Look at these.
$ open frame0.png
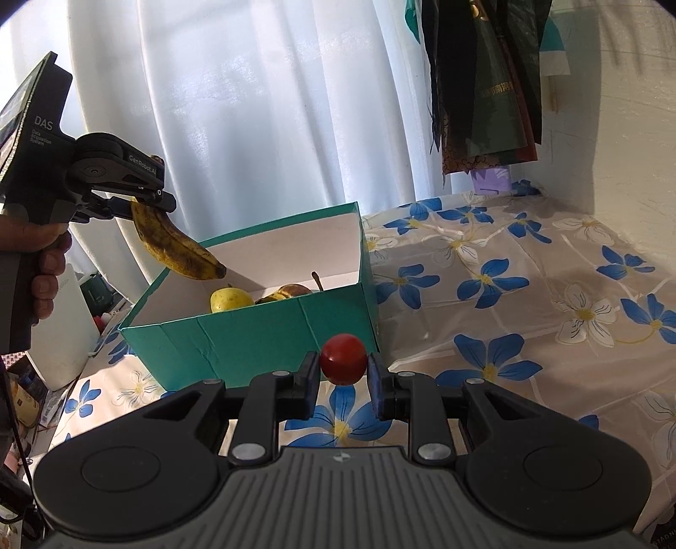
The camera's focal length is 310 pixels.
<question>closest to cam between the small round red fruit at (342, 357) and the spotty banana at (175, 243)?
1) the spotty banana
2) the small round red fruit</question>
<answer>2</answer>
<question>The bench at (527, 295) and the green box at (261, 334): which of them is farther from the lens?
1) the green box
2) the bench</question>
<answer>2</answer>
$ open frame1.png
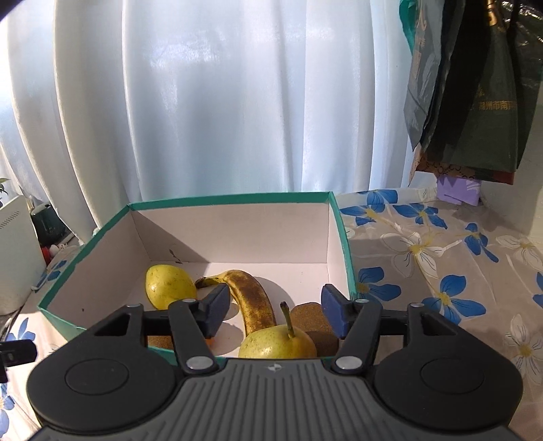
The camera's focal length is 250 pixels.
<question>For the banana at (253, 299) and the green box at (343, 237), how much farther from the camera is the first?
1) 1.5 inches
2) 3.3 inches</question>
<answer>1</answer>
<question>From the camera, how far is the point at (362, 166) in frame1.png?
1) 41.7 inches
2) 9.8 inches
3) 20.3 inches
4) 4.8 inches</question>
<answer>3</answer>
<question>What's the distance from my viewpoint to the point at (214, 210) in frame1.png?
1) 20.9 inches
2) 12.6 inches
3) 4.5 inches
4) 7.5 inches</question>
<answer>2</answer>
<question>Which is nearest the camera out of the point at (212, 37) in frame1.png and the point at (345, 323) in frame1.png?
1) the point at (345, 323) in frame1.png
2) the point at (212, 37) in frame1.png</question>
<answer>1</answer>
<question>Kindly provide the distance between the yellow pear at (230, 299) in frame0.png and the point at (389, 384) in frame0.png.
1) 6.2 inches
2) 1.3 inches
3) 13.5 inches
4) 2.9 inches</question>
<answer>3</answer>
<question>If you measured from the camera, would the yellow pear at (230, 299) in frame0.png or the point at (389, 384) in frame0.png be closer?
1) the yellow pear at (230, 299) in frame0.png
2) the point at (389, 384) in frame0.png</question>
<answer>2</answer>
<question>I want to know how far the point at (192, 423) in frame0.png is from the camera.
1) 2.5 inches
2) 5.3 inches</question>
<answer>1</answer>
